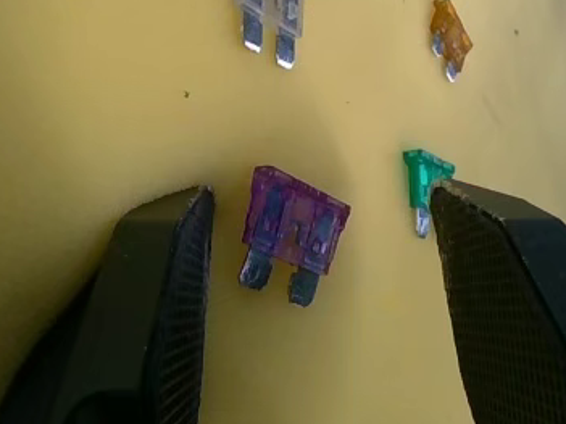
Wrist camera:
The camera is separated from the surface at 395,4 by 15.1 cm.
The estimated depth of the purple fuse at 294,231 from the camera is 10.0 cm.
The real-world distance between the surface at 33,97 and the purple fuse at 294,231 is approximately 4.6 cm.
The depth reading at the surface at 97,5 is 7.6 cm.
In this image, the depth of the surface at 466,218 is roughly 8.4 cm.
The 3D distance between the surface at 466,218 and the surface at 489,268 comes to 1.0 cm.
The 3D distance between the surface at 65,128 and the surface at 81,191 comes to 0.7 cm.
